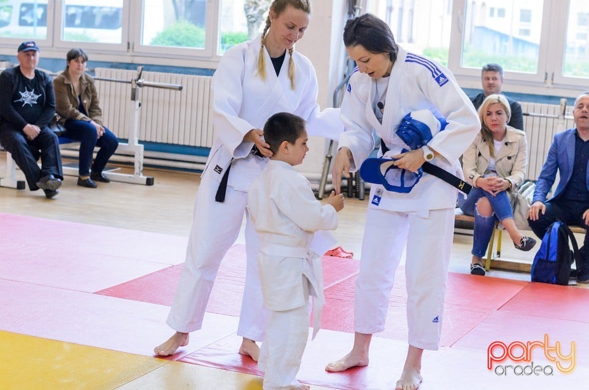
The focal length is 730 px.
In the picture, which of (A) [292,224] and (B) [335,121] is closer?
(A) [292,224]

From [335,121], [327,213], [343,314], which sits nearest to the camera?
[327,213]

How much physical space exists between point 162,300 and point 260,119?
3.87ft

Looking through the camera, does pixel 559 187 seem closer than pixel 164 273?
No

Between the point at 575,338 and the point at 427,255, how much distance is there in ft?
3.82

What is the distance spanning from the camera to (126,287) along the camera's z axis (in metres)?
3.62

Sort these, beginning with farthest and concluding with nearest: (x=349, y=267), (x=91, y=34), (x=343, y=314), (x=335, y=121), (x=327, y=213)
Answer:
(x=91, y=34) > (x=349, y=267) > (x=343, y=314) > (x=335, y=121) > (x=327, y=213)

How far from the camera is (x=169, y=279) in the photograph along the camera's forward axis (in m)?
3.85

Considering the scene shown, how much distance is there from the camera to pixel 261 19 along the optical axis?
25.5 ft

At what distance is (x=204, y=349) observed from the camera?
9.14 feet

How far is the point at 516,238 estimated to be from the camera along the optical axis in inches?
178

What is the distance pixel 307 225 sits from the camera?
2316mm

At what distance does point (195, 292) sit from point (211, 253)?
153 mm

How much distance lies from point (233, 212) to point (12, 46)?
699 centimetres

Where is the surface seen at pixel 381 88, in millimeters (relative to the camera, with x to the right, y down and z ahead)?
(306, -376, 2572)

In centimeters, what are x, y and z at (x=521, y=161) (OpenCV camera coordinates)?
(148, -22, 475)

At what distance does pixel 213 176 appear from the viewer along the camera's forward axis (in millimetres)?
2709

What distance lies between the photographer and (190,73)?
26.4 ft

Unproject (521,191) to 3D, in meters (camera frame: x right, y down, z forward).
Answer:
(1.62, -0.03, 5.20)

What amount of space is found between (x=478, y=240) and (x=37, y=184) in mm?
3751

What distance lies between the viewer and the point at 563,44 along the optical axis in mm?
6809

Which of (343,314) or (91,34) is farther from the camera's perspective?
(91,34)

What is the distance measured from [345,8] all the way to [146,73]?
228cm
